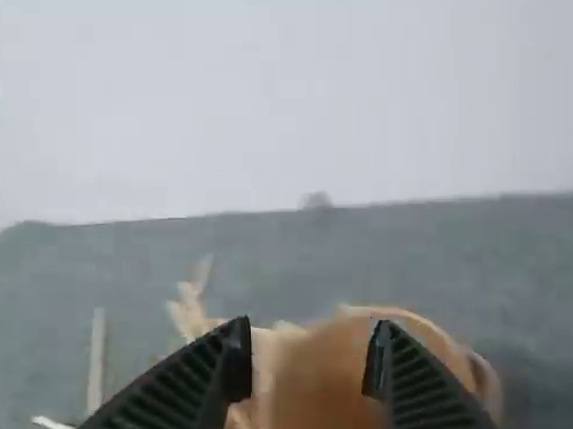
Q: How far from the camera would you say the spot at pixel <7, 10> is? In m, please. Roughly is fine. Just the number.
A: 0.52
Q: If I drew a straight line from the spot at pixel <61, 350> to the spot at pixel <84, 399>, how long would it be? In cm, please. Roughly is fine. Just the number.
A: 7
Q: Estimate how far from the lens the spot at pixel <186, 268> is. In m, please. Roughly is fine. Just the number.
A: 0.54
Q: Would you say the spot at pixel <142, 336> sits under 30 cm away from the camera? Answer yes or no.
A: no
